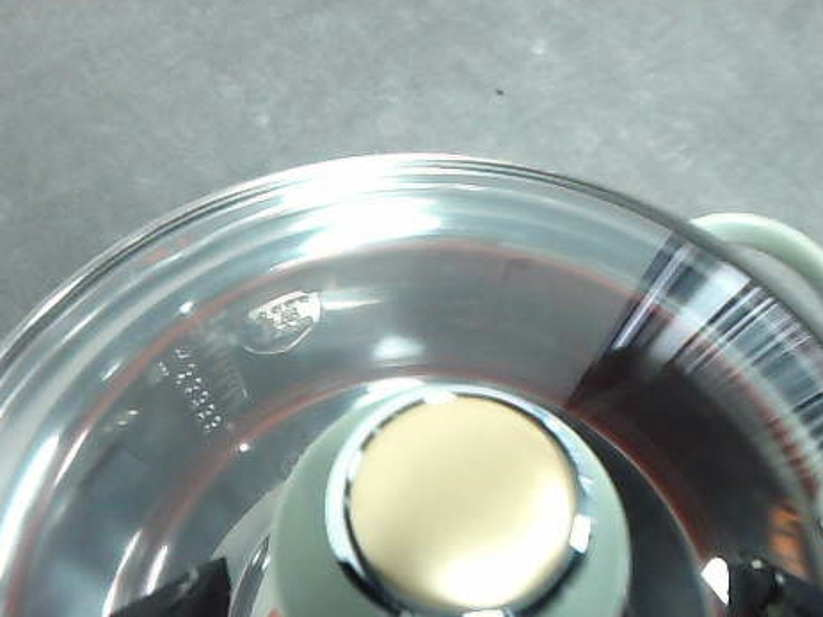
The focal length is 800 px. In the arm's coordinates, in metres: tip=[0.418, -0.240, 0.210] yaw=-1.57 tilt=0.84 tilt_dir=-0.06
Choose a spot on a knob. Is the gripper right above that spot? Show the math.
Knob: pixel (452, 557)
Where the gripper would land: (480, 589)
Offset right in the image ≈ -0.005 m
Offset up in the image ≈ 0.006 m
Image right, in the arm's axes = (cos(yaw), sin(yaw)) = (cos(-1.57), sin(-1.57)) = (0.001, -1.000)
Image up, in the arm's axes = (-sin(yaw), cos(yaw)) = (1.000, 0.001)
Move = offset right · image right + offset up · image up = -0.005 · (0.001, -1.000) + 0.006 · (1.000, 0.001) = (0.006, 0.005) m
Target = tip + move = (0.418, -0.240) + (0.006, 0.005) = (0.424, -0.235) m
Length of the move = √(0.006² + 0.005²) = 0.008 m
Lined up (within 0.02 m)? 0.008 < 0.02, so yes
